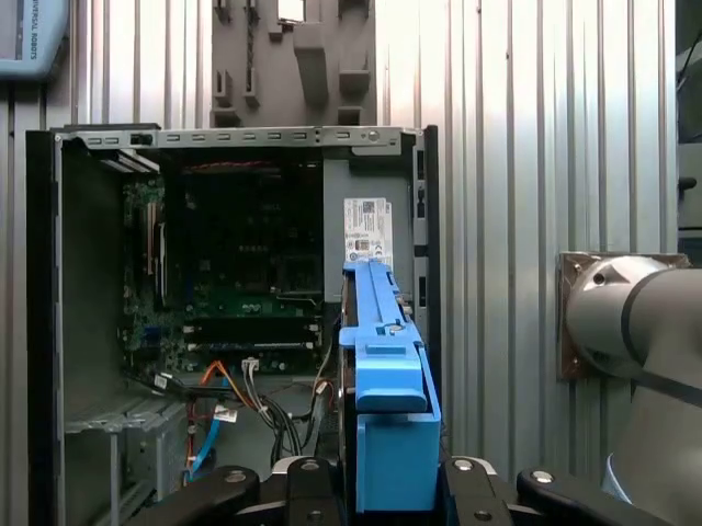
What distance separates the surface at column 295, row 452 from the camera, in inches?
approximately 17.8 in
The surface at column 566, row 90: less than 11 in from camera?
no
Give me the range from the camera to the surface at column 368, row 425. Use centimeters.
approximately 10.6 cm
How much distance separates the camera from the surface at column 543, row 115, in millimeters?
approximately 555 mm
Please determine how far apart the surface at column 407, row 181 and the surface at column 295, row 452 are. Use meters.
approximately 0.297 m
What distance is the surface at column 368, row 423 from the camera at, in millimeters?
approximately 106 mm
